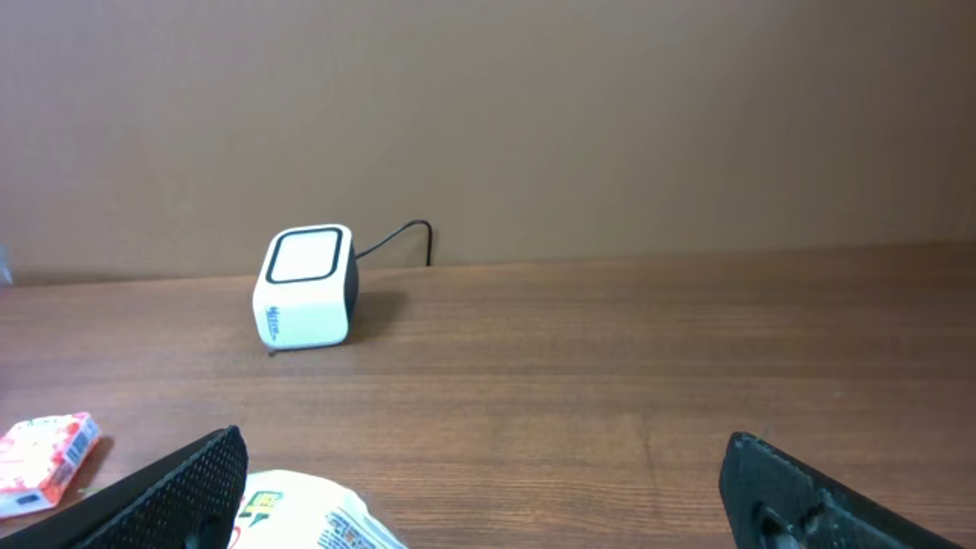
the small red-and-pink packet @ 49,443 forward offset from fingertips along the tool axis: 19.8 centimeters.
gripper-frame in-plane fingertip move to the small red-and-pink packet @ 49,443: 31.6 centimeters to the left / 18.9 centimeters down.
